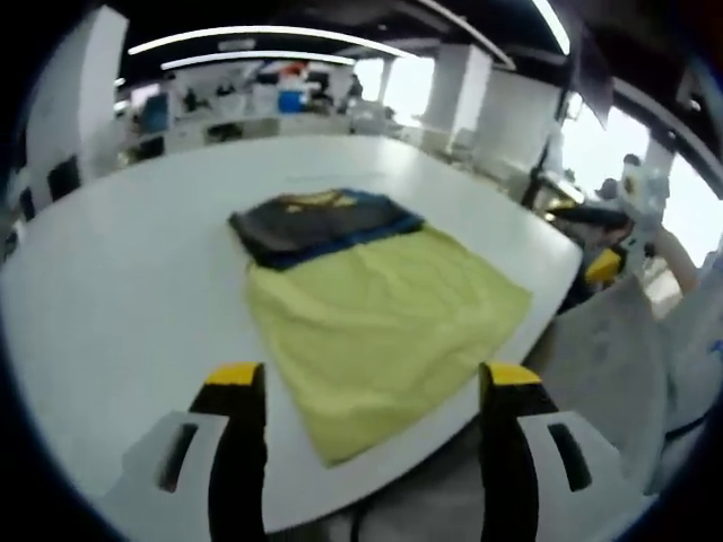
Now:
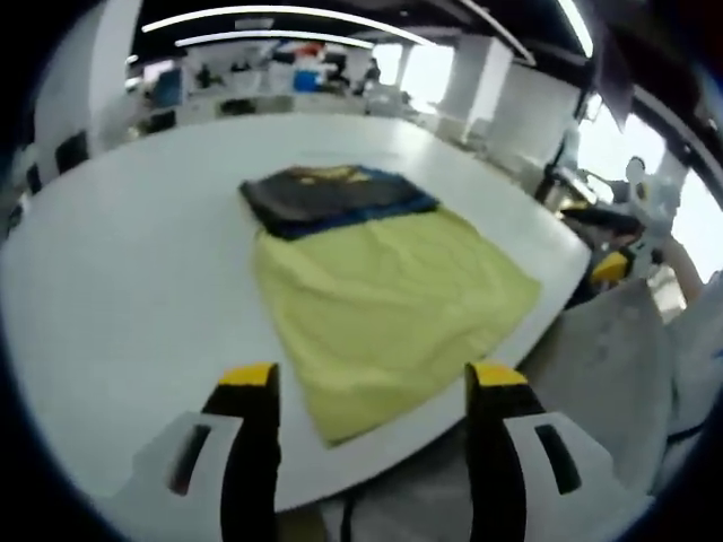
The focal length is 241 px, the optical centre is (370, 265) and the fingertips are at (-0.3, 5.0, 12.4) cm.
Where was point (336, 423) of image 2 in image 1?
[335, 444]
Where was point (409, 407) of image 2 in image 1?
[402, 427]
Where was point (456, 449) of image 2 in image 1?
[465, 455]
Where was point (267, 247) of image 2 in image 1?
[258, 280]
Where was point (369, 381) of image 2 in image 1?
[364, 403]
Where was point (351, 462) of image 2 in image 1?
[350, 479]
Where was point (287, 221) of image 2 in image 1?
[276, 252]
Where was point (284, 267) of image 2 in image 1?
[275, 298]
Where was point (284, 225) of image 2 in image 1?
[273, 256]
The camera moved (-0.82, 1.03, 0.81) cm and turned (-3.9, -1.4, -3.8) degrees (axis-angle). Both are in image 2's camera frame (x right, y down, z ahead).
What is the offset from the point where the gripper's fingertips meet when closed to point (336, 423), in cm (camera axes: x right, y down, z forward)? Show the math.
Same point in image 1: (335, 444)
Lens distortion: too large to triangulate
Estimated depth ≈ 15.0 cm
Right of the camera ≈ -2.5 cm
Down from the camera ≈ 11.8 cm
From the fingertips = (right, down, depth) − fingertips = (-2.5, 11.8, 15.0) − (-0.3, 5.0, 12.4) = (-2.2, 6.8, 2.6) cm
If I closed now, would that point be between the fingertips? no
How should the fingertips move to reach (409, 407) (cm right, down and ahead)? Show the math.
Same point in image 1: (402, 427)
Lens distortion: too large to triangulate
Estimated depth ≈ 17.2 cm
Right of the camera ≈ 3.2 cm
Down from the camera ≈ 11.7 cm
From the fingertips = (right, down, depth) − fingertips = (3.2, 11.7, 17.2) − (-0.3, 5.0, 12.4) = (3.5, 6.7, 4.8) cm
If I closed now, would that point be between the fingertips? no
